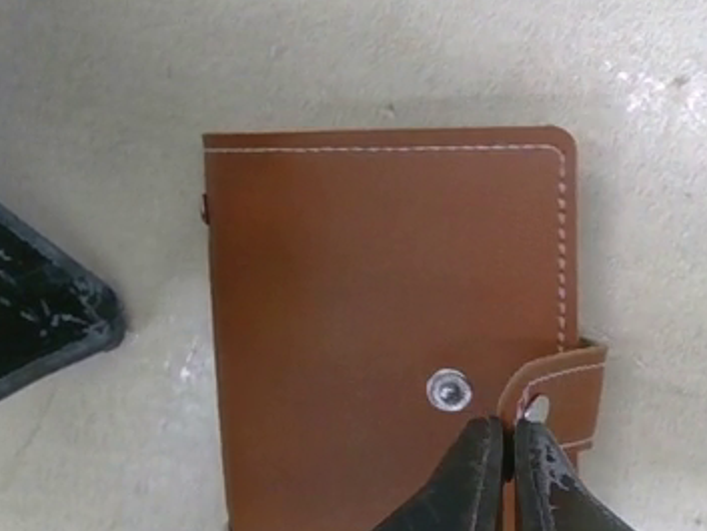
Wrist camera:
For this image, determine the depth of pixel x=357, y=241. 6.9 inches
From this vantage point, how far off is pixel x=635, y=175? 7.1 inches
depth from camera for pixel x=47, y=297 7.1 inches
Estimate depth: pixel x=589, y=87. 7.0 inches
how far apart pixel x=395, y=299 and pixel x=421, y=365 0.6 inches
